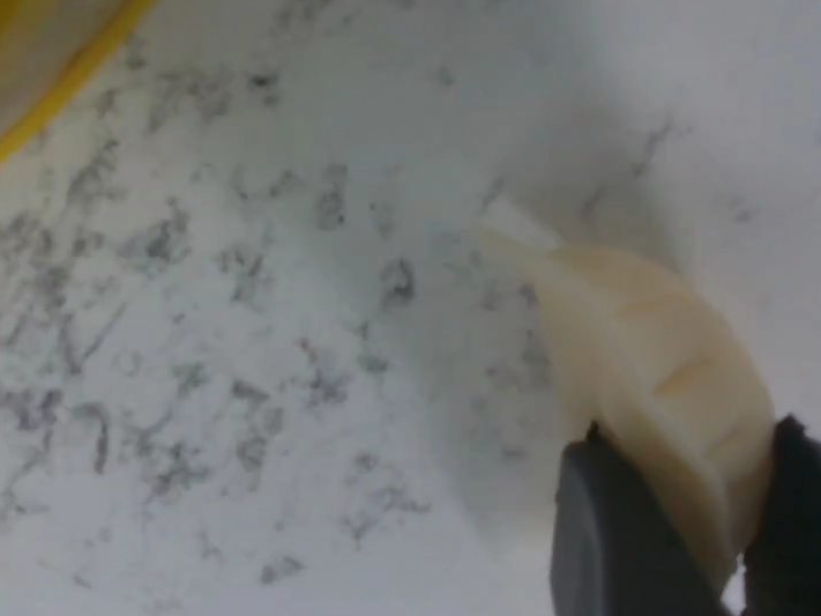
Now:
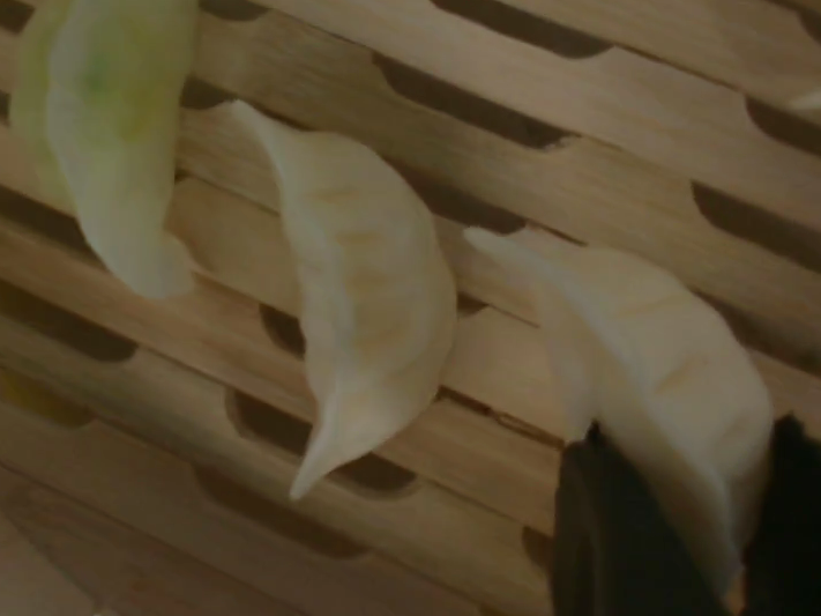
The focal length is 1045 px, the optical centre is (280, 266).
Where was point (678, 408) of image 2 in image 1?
moved
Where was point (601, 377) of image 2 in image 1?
moved
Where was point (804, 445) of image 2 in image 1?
on the gripper
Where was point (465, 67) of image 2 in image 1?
out of view
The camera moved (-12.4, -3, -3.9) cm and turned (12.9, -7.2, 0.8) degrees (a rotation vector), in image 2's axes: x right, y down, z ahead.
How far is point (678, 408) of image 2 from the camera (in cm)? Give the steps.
In image 1: it moved, so can't triangulate
Depth ≈ 11.5 cm
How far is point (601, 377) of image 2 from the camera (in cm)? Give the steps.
In image 1: it moved, so can't triangulate
Depth ≈ 12.4 cm
